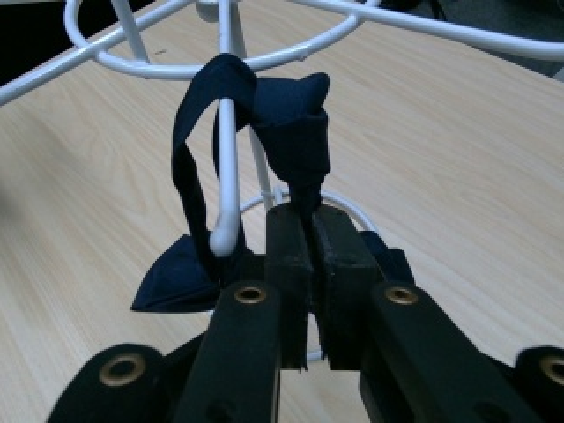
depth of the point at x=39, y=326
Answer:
28.0 centimeters
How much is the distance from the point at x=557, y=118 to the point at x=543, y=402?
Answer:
37.0 centimeters
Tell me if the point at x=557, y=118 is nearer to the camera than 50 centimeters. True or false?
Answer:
true
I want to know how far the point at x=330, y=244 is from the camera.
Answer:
8.8 centimeters
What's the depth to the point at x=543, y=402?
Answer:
5.4 centimeters
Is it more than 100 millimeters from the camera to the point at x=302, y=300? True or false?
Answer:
false
